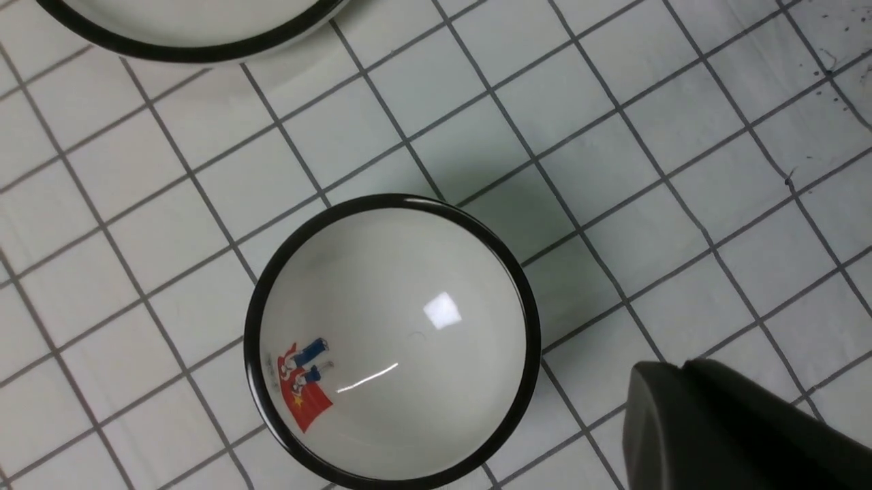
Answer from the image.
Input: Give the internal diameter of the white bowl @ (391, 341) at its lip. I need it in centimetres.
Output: around 10 centimetres
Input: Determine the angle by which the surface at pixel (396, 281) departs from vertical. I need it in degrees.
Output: around 62°
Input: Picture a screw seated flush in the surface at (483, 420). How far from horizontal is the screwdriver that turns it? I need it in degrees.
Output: around 14°
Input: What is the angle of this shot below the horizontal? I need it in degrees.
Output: around 85°
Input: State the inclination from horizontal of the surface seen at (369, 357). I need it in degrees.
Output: around 7°
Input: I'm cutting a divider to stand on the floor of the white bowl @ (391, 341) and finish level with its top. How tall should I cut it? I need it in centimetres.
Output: around 4 centimetres
